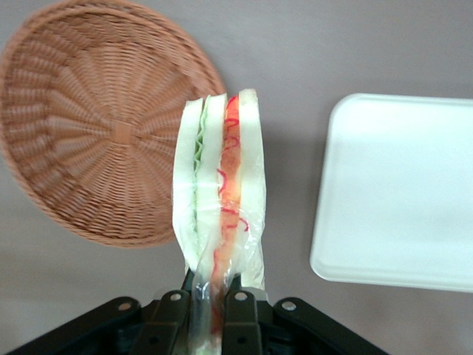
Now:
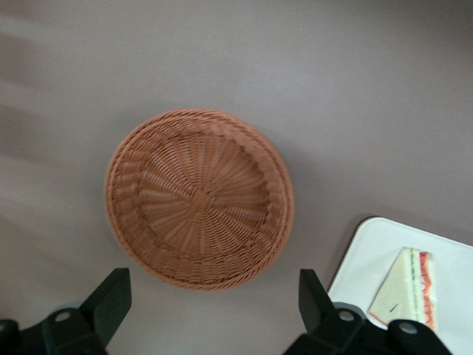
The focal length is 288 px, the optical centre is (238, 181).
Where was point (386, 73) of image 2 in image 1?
out of view
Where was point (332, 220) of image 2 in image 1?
[297, 118]
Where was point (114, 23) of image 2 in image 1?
out of view
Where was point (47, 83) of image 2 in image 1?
out of view
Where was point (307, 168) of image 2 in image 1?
[244, 57]
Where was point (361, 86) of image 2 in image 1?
out of view
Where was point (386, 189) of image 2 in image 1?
[356, 56]
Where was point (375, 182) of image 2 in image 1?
[339, 49]
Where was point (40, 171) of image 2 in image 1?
out of view
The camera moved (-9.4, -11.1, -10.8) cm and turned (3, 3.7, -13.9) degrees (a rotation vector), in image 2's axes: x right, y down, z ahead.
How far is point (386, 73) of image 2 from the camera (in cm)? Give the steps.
Match in image 1: out of view, so can't triangulate
Depth by eye ≈ 42.7 cm
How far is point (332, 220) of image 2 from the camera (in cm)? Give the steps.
Match in image 1: (297, 118)
Lens distortion: small
With the camera's turn undone = (297, 118) rotated by (-3, -3.7, 13.9) degrees = (289, 148)
Disparity in y = 148 − 220 = -72 px
Pixels from centre = 148 − 181 = -33 px
Depth = (focal length × move down − pixels from centre × move ahead) ÷ disparity = (288 × (-11.1) − (-33) × (-10.8)) ÷ (-72) = (-3196.8 − 356.4) ÷ (-72) = -3553.2 ÷ (-72) = 49.3 cm
